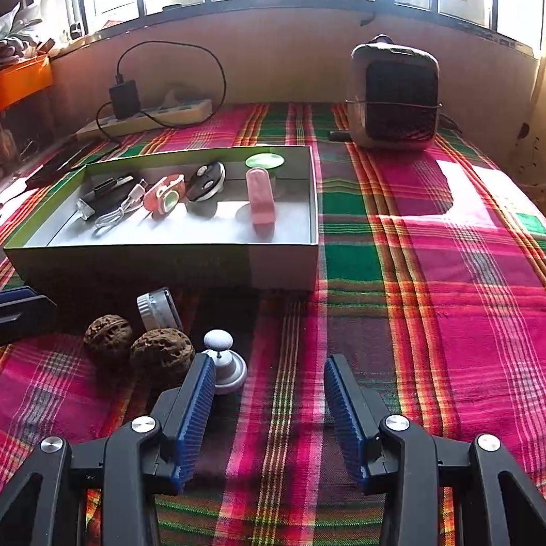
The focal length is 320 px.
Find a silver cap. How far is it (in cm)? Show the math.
Position in the image: (160, 309)
Opposite edges: (141, 319), (175, 308)
Apparent size = sqrt((175 - 141)^2 + (319 - 308)^2) = 36 px
Actual size ≈ 1.9 cm
Depth = focal length * actual size / apparent size = 320 * 1.9 / 36 = 16.9 cm
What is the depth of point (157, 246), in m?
0.176
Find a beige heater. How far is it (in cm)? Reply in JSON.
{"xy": [395, 92], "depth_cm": 29.0}
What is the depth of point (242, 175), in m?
0.293
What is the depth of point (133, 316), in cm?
18.6
